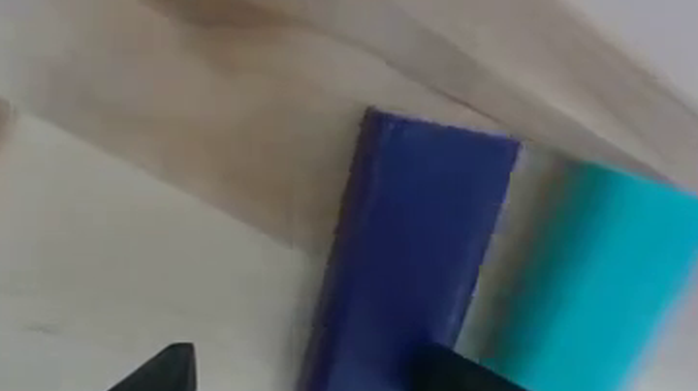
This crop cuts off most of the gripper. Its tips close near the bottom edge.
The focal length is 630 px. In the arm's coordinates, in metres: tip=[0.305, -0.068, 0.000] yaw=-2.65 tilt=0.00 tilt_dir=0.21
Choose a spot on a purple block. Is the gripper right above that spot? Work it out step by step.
Purple block: at (396, 312)
Where the gripper would land: (317, 358)
Error right in the picture: about 0.014 m
Error up in the picture: about 0.009 m
Picture right, in the arm's axes = (cos(yaw), sin(yaw)) = (cos(-2.65), sin(-2.65)) = (-0.882, -0.472)
Picture up, in the arm's axes = (-sin(yaw), cos(yaw)) = (0.472, -0.882)
Move = error right * picture right + error up * picture up = 0.014 * (-0.882, -0.472) + 0.009 * (0.472, -0.882) = (-0.008, -0.015) m
Goal = tip + move = (0.305, -0.068) + (-0.008, -0.015) = (0.297, -0.083) m
Length of the move = sqrt((-0.008)^2 + (-0.015)^2) = 0.017 m
Lined up (within 0.02 m)? 0.017 < 0.02, so yes
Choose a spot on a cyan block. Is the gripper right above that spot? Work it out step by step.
Cyan block: at (594, 293)
Where the gripper would land: (317, 358)
Error right in the picture: about 0.047 m
Error up in the picture: about 0.014 m
Picture right, in the arm's axes = (cos(yaw), sin(yaw)) = (cos(-2.65), sin(-2.65)) = (-0.882, -0.472)
Picture up, in the arm's axes = (-sin(yaw), cos(yaw)) = (0.472, -0.882)
Move = error right * picture right + error up * picture up = 0.047 * (-0.882, -0.472) + 0.014 * (0.472, -0.882) = (-0.035, -0.035) m
Goal = tip + move = (0.305, -0.068) + (-0.035, -0.035) = (0.270, -0.103) m
Length of the move = sqrt((-0.035)^2 + (-0.035)^2) = 0.049 m
Lined up (within 0.02 m)? 0.049 >= 0.02, so no
